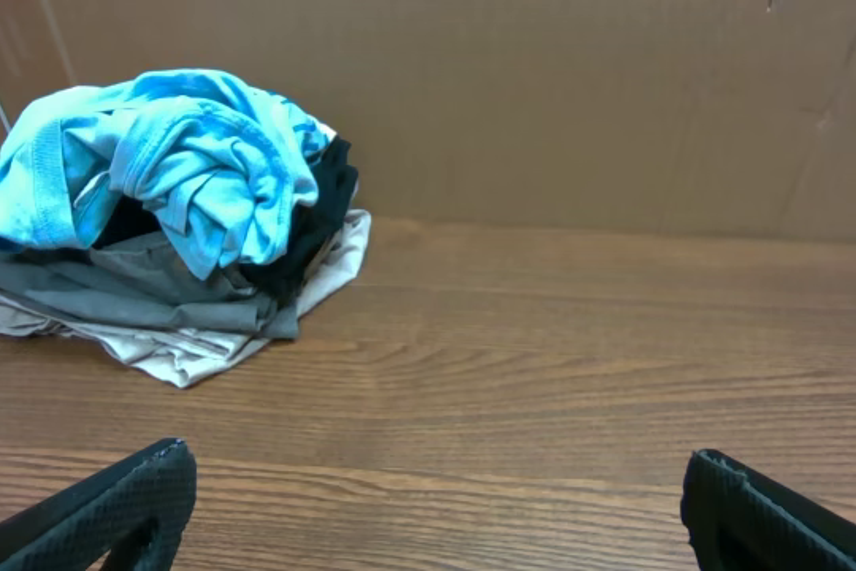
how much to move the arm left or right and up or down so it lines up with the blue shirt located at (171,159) left by 16.9 cm, up by 0.3 cm
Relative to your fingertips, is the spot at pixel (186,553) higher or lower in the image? lower
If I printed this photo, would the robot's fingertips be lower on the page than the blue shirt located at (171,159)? yes
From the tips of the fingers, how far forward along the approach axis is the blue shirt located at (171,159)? 25.1 cm
